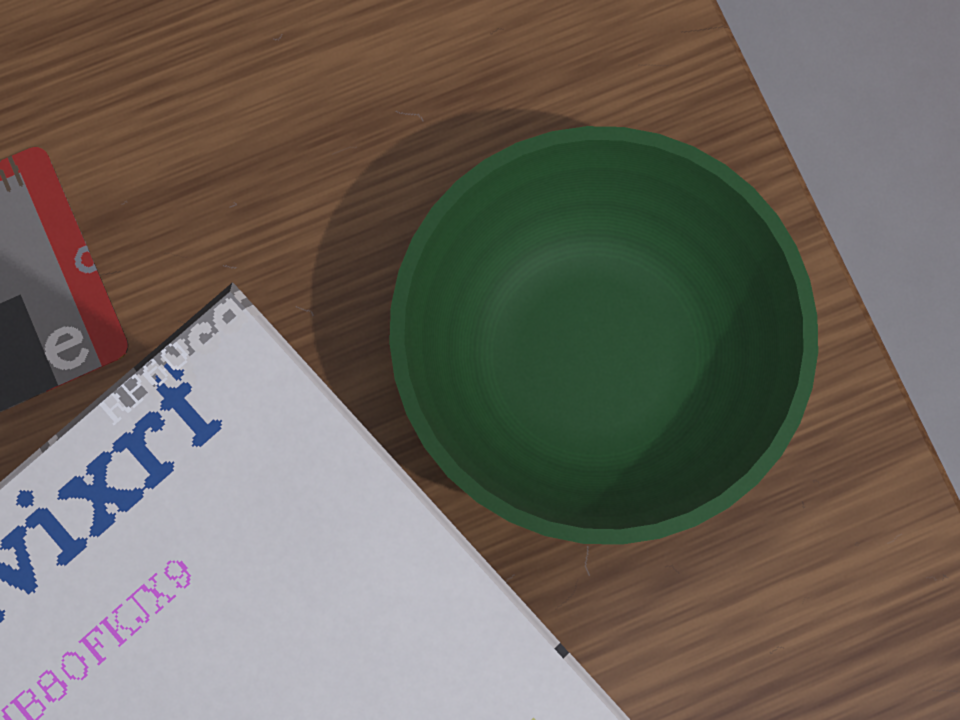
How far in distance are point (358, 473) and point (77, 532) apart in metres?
0.026

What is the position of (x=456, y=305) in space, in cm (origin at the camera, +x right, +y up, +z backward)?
(-0.5, 1.2, -31.2)

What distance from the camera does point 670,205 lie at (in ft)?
1.023

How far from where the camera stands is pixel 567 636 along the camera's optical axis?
309 mm

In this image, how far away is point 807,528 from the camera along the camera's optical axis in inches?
12.35

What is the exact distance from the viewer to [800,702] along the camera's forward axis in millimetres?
306

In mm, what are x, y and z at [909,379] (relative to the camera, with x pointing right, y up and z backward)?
(353, -16, -1191)

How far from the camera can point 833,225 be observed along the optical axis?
1217 mm

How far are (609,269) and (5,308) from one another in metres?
0.135

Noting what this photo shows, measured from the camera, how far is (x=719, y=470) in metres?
0.297

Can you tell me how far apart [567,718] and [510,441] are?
0.183 m

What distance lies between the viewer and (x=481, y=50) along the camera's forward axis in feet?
1.101

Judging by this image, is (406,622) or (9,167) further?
(9,167)

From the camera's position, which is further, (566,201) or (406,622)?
(566,201)

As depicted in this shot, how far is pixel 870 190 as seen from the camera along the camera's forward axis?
122.3cm

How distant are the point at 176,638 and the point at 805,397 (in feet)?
0.611

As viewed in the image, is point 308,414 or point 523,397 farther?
point 523,397

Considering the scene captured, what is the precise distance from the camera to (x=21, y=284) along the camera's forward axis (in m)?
0.324

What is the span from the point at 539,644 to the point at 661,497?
17.3 cm

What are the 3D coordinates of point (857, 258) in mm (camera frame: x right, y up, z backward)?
(316, 85, -1211)

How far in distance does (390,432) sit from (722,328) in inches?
2.99
